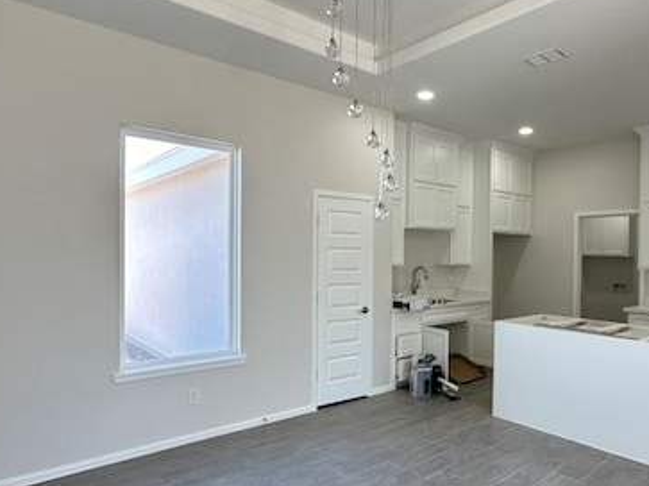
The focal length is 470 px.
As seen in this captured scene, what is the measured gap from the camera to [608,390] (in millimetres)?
3212

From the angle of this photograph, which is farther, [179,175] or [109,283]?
[179,175]

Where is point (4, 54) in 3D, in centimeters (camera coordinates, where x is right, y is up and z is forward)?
(-191, 115, 335)

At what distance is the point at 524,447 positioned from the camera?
3.38 metres

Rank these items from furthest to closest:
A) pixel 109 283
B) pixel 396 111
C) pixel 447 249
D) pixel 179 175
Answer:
pixel 447 249 → pixel 396 111 → pixel 179 175 → pixel 109 283

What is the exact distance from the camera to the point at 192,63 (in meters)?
3.97

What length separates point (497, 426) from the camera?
3846 mm

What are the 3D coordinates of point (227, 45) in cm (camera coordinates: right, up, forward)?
(-67, 145, 375)

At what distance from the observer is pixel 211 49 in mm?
3841

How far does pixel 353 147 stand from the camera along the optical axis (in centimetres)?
481

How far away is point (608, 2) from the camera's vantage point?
264 centimetres

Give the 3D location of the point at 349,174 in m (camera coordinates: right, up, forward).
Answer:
(0.30, 0.68, 4.79)

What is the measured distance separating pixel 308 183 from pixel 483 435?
271cm

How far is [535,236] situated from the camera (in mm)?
6543

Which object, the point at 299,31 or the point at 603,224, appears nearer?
the point at 299,31

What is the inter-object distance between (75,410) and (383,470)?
211 cm

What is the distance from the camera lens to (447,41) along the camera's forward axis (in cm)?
344

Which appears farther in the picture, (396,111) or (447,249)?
(447,249)

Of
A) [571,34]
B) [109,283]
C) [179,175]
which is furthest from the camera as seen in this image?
[179,175]

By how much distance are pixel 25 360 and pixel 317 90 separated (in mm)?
3094

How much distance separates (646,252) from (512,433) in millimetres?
2903

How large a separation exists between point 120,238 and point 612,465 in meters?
3.85

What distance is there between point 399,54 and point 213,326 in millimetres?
2750
